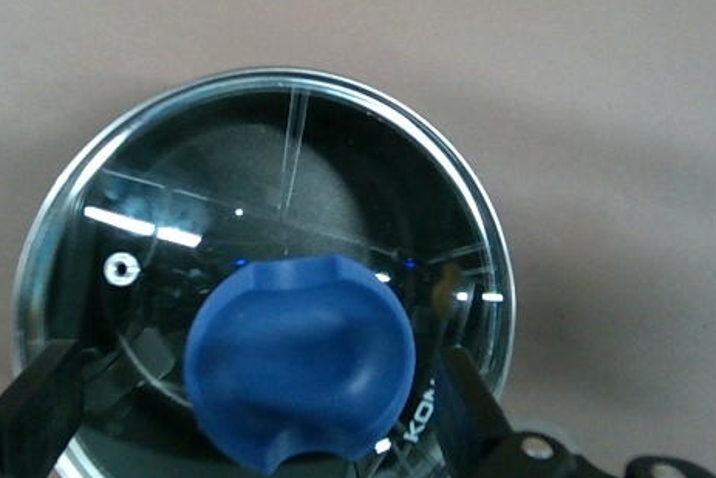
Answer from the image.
Q: If the gripper fingers can only open to 25mm, is the blue knob too wide to fit between them? True or false?
A: True.
Q: The blue knob is fixed. To meet it, should the lid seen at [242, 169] go farther from the camera or closer to the camera? Reply with one of those two words.
A: Closer.
Q: Would the lid need to be nudged right or left to be horizontally centred in the image?
A: Right.
